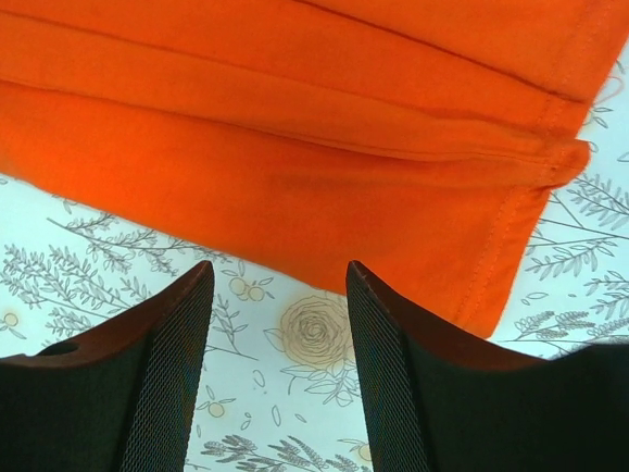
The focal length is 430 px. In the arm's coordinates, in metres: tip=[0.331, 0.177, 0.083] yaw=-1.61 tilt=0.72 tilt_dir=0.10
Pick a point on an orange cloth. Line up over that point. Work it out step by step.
Orange cloth: at (300, 112)
Spot straight below the gripper: (295, 235)
Gap right in the picture ≈ 0.002 m
Gap up in the picture ≈ 0.058 m
Picture right, in the arm's axes = (cos(yaw), sin(yaw)) = (cos(-1.61), sin(-1.61)) = (-0.039, -0.999)
Picture up, in the arm's axes = (-sin(yaw), cos(yaw)) = (0.999, -0.039)
Move = gap right × picture right + gap up × picture up = 0.002 × (-0.039, -0.999) + 0.058 × (0.999, -0.039) = (0.058, -0.004) m
Goal = tip + move = (0.331, 0.177) + (0.058, -0.004) = (0.389, 0.173) m
Length of the move = √(0.058² + (-0.004)²) = 0.058 m
Lined up before the move (within 0.02 m)? 0.058 ≥ 0.02, so no
